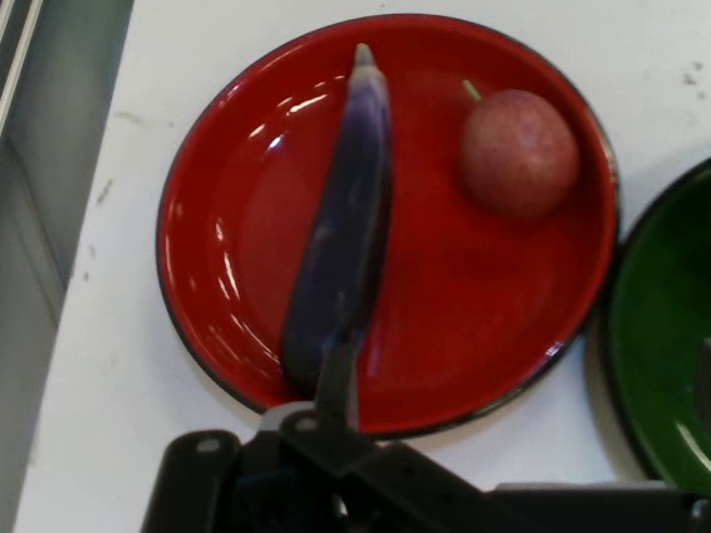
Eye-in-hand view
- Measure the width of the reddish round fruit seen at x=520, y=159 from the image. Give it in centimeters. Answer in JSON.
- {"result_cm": 6.2}
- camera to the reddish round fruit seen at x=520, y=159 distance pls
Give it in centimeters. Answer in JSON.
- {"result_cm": 36.7}
